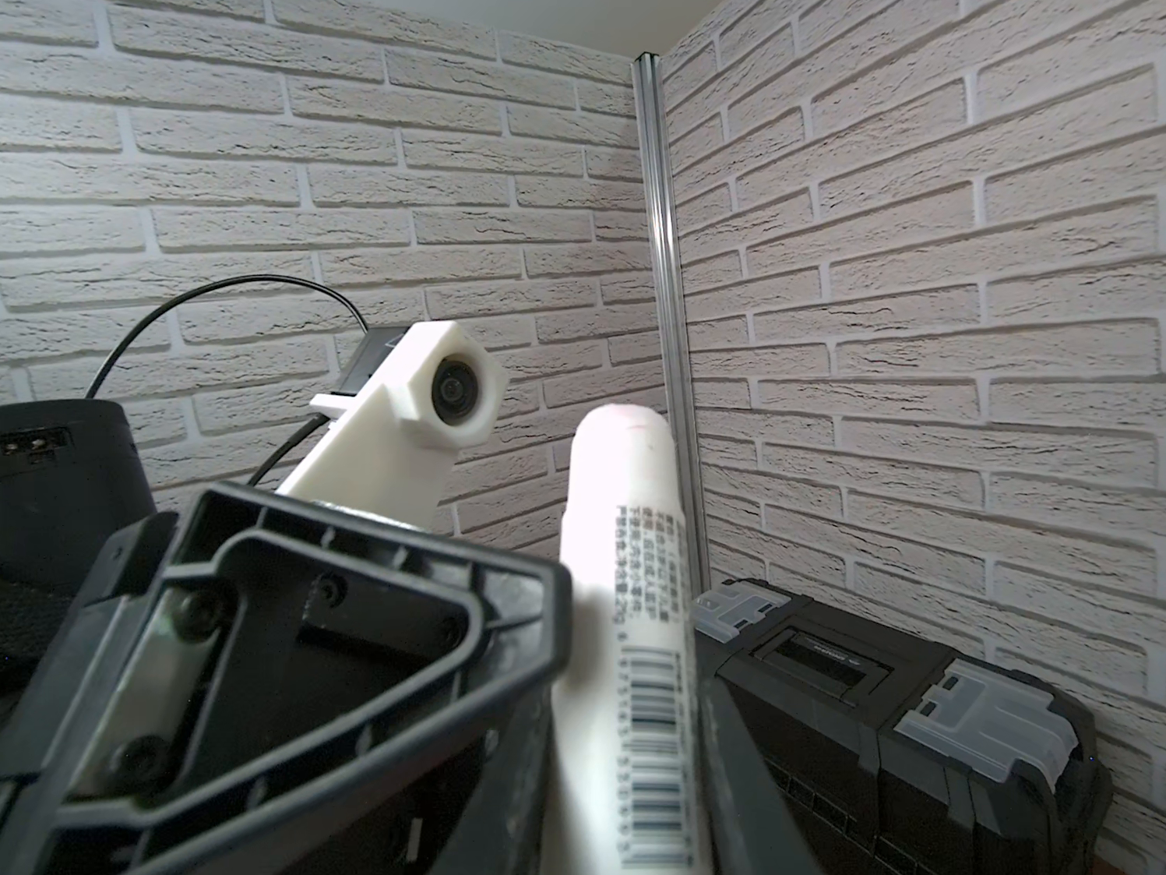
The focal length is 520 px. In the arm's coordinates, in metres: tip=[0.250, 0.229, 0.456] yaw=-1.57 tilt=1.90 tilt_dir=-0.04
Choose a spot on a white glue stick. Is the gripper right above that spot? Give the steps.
White glue stick: at (623, 822)
Going straight down, the gripper lands at: (635, 714)
Error right in the image ≈ -0.001 m
Error up in the image ≈ -0.026 m
Image right, in the arm's axes = (cos(yaw), sin(yaw)) = (cos(-1.57), sin(-1.57)) = (0.001, -1.000)
Image up, in the arm's axes = (-sin(yaw), cos(yaw)) = (1.000, 0.001)
Move = error right × image right + error up × image up = -0.001 × (0.001, -1.000) + (-0.026) × (1.000, 0.001) = (-0.026, 0.001) m
Target = tip + move = (0.250, 0.229) + (-0.026, 0.001) = (0.224, 0.230) m
Length of the move = √((-0.026)² + 0.001²) = 0.026 m
Lined up (within 0.02 m)? 0.026 ≥ 0.02, so no
